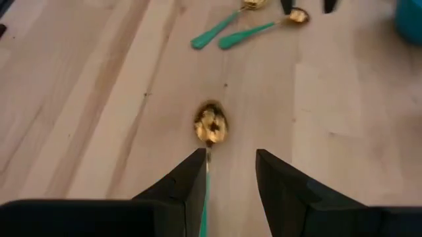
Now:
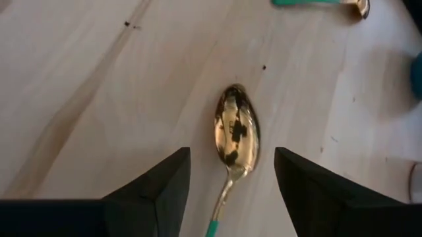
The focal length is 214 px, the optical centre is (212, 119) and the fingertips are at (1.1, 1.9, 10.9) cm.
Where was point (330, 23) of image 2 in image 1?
[277, 38]
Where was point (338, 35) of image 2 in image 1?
[287, 42]
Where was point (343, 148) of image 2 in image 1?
[318, 114]
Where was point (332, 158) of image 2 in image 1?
[308, 124]
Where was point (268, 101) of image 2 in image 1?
[234, 103]
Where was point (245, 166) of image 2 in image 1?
[218, 142]
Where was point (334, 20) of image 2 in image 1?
[280, 34]
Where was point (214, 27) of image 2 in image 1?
[188, 77]
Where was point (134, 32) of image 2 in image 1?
[149, 97]
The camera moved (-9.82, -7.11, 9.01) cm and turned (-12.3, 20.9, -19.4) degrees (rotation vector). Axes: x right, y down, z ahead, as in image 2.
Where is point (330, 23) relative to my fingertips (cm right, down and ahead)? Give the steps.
In image 1: (277, 38)
Lens distortion: small
With the camera's turn undone = (277, 38) rotated by (12.3, -20.9, 19.4) degrees = (232, 3)
Disparity in x = 232 - 330 = -98 px
Pixels from centre = 232 - 212 = 20 px
Depth = (focal length * move right - pixels from centre * move ahead) / disparity = (214 * (-9.82) - 20 * 9.01) / (-98) = (-2101.48 - 180.2) / (-98) = -2281.68 / (-98) = 23.3 cm
Right of the camera ≈ 13.1 cm
Down from the camera ≈ -10.7 cm
Offset = (right, down, depth) - fingertips = (13.1, -10.7, 23.3) - (1.1, 1.9, 10.9) = (12.0, -12.6, 12.4) cm
Between the fingers? no
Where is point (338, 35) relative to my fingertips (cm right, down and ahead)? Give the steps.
In image 1: (287, 42)
Lens distortion: small
With the camera's turn undone = (287, 42) rotated by (12.3, -20.9, 19.4) degrees = (239, 12)
Disparity in x = 239 - 338 = -99 px
Pixels from centre = 239 - 212 = 27 px
Depth = (focal length * move right - pixels from centre * move ahead) / disparity = (214 * (-9.82) - 27 * 9.01) / (-99) = (-2101.48 - 243.27) / (-99) = -2344.75 / (-99) = 23.7 cm
Right of the camera ≈ 14.2 cm
Down from the camera ≈ -9.5 cm
Offset = (right, down, depth) - fingertips = (14.2, -9.5, 23.7) - (1.1, 1.9, 10.9) = (13.1, -11.4, 12.8) cm
Between the fingers? no
